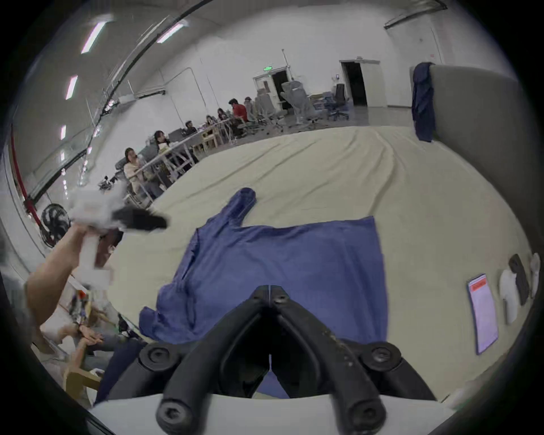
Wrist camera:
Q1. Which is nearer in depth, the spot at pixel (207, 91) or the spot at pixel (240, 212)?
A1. the spot at pixel (240, 212)

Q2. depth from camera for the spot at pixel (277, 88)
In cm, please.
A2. 521.7 centimetres

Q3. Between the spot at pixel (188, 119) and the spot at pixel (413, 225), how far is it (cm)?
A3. 953.2 centimetres

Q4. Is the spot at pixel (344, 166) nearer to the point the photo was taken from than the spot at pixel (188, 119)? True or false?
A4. true

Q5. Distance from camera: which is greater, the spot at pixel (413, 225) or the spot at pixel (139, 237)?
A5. the spot at pixel (139, 237)

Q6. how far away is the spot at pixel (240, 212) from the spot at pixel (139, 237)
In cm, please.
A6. 62.8 centimetres

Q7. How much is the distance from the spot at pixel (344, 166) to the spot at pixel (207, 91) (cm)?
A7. 828.6 centimetres

